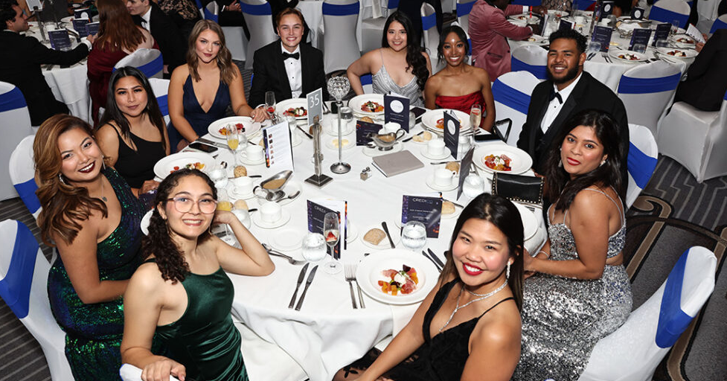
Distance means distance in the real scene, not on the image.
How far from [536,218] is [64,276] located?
6.87ft

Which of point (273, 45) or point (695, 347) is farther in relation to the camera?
point (273, 45)

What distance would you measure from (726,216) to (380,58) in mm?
2950

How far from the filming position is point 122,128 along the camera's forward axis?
297 cm

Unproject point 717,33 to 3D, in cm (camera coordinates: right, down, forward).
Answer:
(273, -121, 404)

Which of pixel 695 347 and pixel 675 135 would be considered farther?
pixel 675 135

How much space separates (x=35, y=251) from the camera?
2.21 meters

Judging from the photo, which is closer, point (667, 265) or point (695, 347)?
point (695, 347)

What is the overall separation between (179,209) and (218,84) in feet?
7.41

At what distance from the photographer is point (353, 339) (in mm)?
1960

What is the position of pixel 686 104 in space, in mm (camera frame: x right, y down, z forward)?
(2761, -735, 4471)

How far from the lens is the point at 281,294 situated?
1983mm

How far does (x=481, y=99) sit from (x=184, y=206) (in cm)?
277

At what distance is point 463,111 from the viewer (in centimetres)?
393

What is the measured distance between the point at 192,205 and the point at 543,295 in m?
1.49

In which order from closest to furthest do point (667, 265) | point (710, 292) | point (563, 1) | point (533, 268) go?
point (710, 292) < point (533, 268) < point (667, 265) < point (563, 1)

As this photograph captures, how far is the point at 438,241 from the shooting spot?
228cm

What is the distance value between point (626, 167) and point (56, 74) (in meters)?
4.39

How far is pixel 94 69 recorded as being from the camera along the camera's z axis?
4311 mm

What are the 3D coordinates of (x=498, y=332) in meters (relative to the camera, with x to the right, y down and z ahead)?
(0.41, 0.43, 1.60)

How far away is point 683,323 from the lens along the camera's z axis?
1705 millimetres

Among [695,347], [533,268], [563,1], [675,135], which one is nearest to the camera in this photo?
[533,268]

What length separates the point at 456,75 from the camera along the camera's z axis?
3.92 meters
